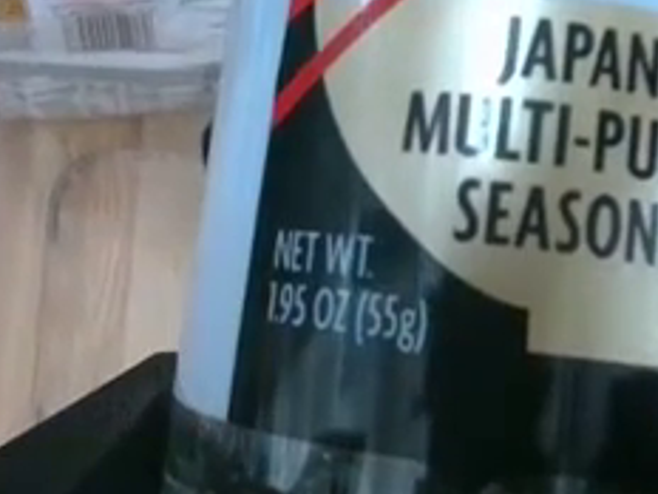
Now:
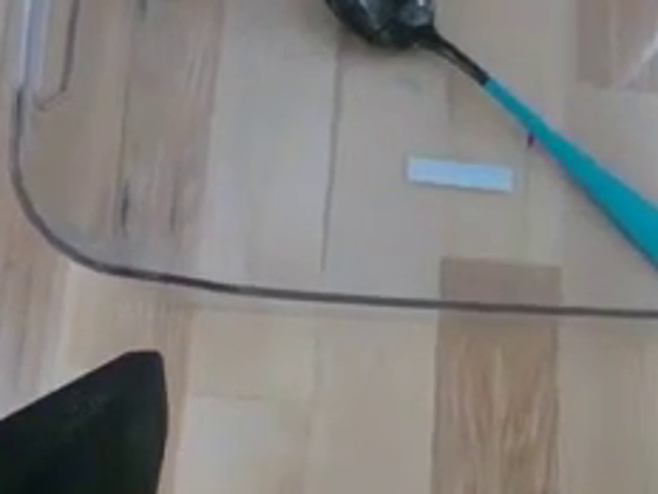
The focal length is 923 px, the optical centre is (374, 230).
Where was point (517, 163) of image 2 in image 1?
hidden
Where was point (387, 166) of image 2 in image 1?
hidden
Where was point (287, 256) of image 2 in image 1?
hidden
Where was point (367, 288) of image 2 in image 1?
out of view
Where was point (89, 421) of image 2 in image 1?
on the gripper
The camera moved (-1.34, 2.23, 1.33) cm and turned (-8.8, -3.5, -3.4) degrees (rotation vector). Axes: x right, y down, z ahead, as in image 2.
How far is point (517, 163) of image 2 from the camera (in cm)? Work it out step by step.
Match in image 1: hidden, so can't triangulate
Depth ≈ 35.4 cm
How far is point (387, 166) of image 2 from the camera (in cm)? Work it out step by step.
Match in image 1: hidden, so can't triangulate
Depth ≈ 34.5 cm
